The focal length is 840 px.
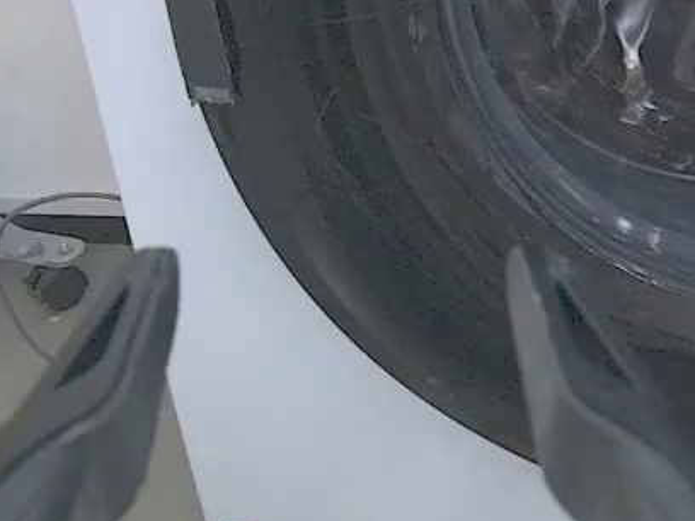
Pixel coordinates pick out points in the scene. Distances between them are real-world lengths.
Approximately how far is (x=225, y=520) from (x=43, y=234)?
2.220 ft

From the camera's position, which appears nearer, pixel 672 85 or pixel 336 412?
pixel 672 85

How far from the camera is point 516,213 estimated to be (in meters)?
0.365

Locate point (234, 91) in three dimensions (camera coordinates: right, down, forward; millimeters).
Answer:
(-44, -65, 318)

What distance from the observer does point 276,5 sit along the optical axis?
0.305 metres

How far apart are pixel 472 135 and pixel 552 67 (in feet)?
0.154

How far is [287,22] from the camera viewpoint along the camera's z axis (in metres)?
0.309

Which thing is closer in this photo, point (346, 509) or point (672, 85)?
point (672, 85)

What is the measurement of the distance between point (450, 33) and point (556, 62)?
5.3 cm

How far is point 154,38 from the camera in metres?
0.344

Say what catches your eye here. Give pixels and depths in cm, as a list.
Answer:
- washing machine door (334, 191): 34.4 cm
- grey metal block (196, 19): 30.4 cm

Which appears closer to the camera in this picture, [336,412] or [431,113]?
[431,113]

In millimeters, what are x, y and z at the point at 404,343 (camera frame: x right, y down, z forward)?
(25, 37, 376)

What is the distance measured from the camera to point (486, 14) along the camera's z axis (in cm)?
34.0

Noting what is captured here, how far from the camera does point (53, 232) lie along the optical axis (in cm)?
114.2

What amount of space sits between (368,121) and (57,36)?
0.780 meters

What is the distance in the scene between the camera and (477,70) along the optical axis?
1.149 ft

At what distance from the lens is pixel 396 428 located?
449mm
